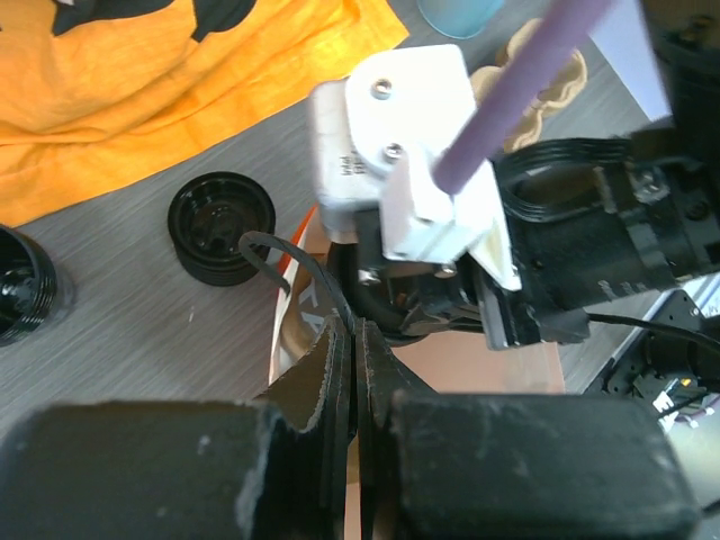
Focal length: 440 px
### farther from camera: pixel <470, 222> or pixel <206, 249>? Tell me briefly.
Pixel <206, 249> is the farther one.

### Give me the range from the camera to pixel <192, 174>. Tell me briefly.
45.2 centimeters.

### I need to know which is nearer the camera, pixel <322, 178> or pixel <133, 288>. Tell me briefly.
Pixel <322, 178> is closer to the camera.

